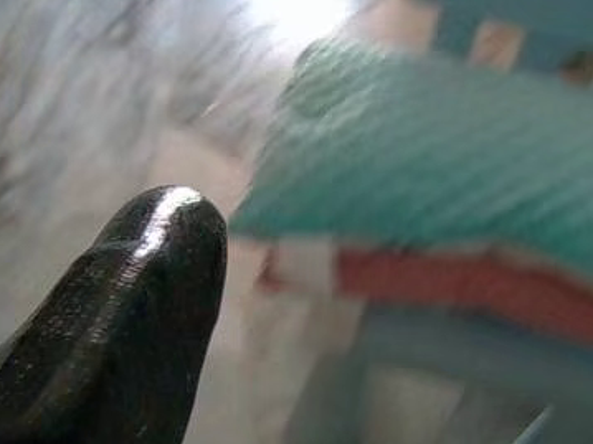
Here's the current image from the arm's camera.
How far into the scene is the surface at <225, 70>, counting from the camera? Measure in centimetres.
129.7
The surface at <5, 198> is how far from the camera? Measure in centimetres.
105.8
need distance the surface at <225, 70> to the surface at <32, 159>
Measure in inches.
15.0
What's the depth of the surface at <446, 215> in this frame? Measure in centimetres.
51.3
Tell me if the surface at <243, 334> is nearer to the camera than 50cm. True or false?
false
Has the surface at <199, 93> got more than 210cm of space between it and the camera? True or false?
false
